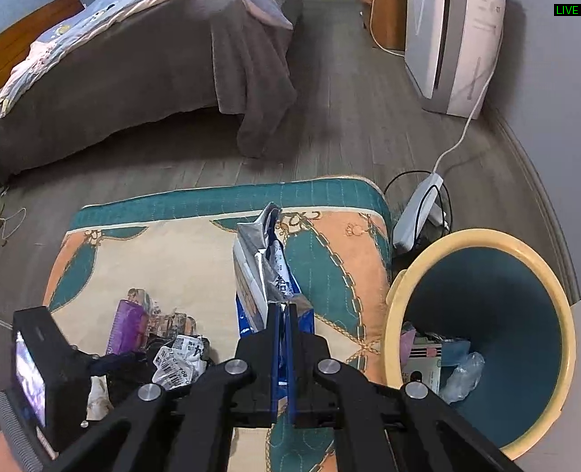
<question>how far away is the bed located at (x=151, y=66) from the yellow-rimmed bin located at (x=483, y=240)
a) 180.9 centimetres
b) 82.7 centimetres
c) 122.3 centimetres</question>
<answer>b)</answer>
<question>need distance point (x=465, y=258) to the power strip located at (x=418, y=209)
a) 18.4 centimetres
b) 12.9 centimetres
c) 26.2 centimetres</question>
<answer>c)</answer>
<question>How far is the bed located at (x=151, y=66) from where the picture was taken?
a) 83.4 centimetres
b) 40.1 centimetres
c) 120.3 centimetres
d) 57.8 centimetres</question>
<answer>d)</answer>
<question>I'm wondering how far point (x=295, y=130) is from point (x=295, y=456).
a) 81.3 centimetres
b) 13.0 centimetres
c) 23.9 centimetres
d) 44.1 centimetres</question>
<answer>a)</answer>
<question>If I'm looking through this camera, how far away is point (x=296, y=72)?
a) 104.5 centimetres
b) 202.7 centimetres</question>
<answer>a)</answer>
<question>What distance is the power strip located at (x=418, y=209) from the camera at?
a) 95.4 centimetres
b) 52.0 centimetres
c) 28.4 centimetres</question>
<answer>b)</answer>
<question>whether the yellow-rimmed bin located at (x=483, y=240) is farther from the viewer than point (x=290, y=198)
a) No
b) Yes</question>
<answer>a)</answer>
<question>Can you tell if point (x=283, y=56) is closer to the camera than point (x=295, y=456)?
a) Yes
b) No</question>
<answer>b)</answer>
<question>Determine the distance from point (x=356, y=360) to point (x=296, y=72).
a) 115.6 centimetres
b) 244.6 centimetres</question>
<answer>a)</answer>
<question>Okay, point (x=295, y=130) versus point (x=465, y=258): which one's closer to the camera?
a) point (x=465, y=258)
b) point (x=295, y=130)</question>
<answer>a)</answer>
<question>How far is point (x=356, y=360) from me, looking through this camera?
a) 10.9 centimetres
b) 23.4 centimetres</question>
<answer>b)</answer>
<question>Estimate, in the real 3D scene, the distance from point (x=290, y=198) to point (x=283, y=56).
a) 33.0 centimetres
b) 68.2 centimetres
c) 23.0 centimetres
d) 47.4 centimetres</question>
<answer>b)</answer>
